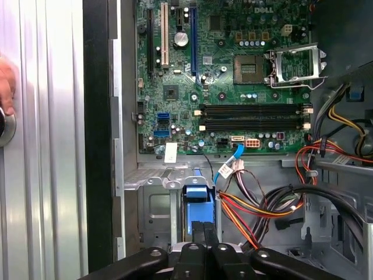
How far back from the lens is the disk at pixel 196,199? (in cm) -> 18.8 cm
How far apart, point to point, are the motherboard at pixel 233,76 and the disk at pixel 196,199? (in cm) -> 20.3 cm
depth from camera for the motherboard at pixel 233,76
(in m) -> 0.324 m
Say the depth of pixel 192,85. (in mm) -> 325 mm
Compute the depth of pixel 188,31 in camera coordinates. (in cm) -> 32.3 cm
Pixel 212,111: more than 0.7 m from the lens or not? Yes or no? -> no
